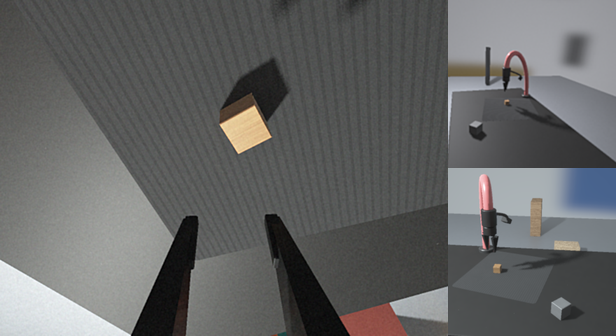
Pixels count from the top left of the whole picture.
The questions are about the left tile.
Input: What is the depth value of the point at (355, 334)? A rough figure will do.
Output: 141 centimeters
Input: Find the depth of the cube at pixel (244, 124). A rough figure will do.
Output: 20 centimeters
Input: Looking at this photo, is the point at (177, 34) farther from the camera than the point at (335, 239)? Answer yes or no.
Output: No
Input: Depth check: which is nearer the camera, the point at (221, 43) or the point at (157, 217)?
Output: The point at (221, 43)
